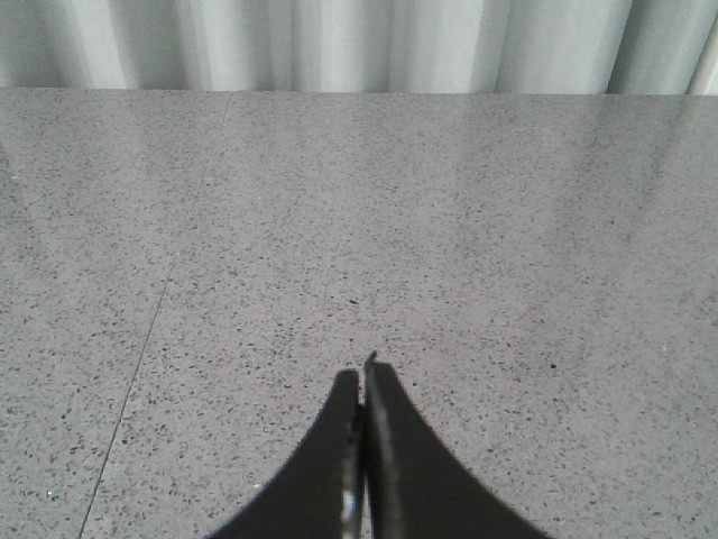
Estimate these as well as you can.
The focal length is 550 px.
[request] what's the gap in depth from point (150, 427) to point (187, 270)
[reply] About 98 mm.
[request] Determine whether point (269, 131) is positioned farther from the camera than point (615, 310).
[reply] Yes.
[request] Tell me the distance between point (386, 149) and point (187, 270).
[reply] About 239 mm.
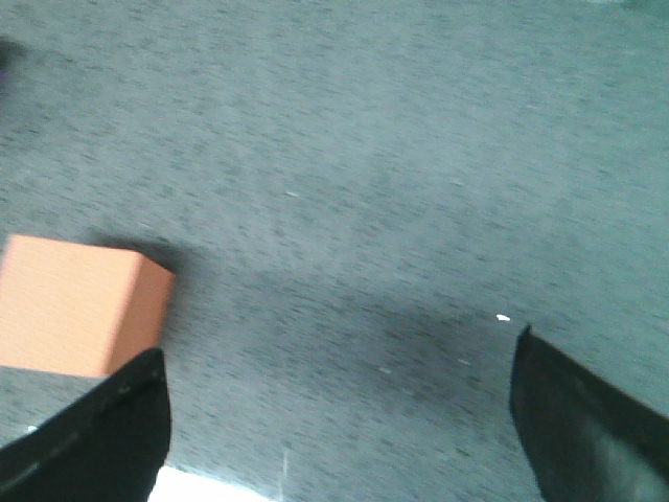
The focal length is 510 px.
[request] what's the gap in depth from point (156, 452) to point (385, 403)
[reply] About 185 mm.
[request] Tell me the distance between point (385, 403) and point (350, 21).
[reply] About 248 mm.
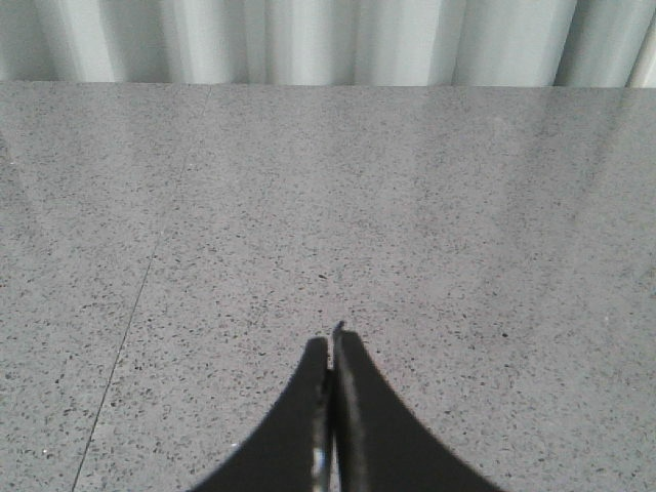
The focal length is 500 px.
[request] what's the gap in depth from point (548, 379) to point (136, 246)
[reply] About 82 mm.
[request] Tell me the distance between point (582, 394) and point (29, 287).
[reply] About 355 mm.
